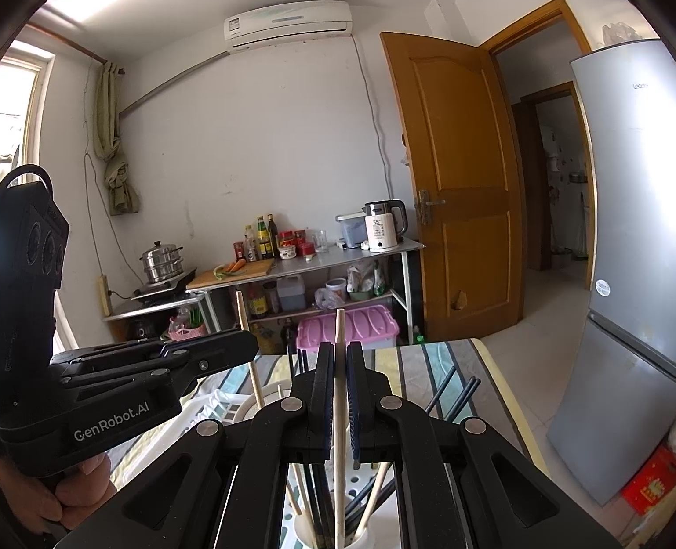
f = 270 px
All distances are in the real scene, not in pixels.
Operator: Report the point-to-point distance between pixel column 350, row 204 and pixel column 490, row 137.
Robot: ~3.2 feet
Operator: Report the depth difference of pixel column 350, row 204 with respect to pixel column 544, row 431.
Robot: ~2.8 feet
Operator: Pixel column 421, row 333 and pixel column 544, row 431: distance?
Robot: ~3.1 feet
